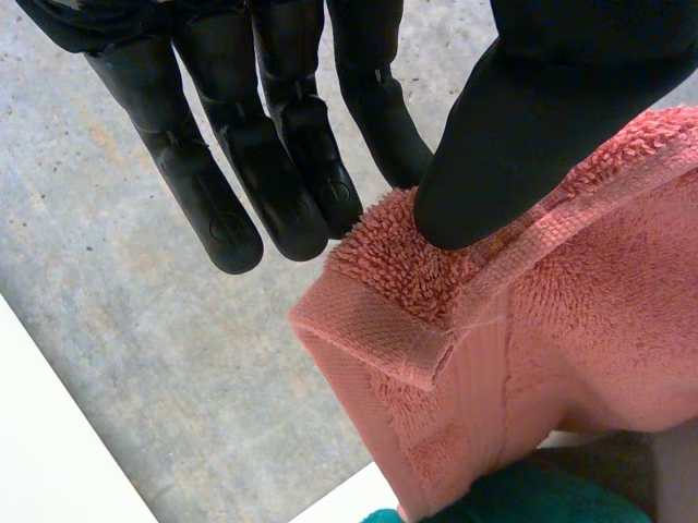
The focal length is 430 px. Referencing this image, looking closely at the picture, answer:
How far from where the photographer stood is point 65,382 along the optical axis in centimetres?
57.0

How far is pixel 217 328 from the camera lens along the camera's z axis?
23.35 inches

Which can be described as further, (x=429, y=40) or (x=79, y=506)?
(x=429, y=40)

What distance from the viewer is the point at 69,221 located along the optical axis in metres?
0.577

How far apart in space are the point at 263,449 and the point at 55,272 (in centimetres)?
37.2

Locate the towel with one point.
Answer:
(436,294)

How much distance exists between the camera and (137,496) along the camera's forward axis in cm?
55.6

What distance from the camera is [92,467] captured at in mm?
516

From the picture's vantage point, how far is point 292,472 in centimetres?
59.8

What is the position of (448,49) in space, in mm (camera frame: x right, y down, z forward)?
(148, -324, 638)

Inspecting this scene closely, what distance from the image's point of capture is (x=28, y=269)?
1.871ft

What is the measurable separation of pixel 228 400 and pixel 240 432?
4.7 cm

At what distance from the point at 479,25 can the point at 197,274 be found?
21.89 inches

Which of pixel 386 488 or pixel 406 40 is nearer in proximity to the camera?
pixel 386 488

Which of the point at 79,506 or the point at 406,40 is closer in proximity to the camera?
the point at 79,506

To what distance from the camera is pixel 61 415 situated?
1.714ft

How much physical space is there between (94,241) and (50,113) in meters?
0.184

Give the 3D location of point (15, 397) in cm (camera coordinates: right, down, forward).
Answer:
(-37.7, 14.9, 47.9)
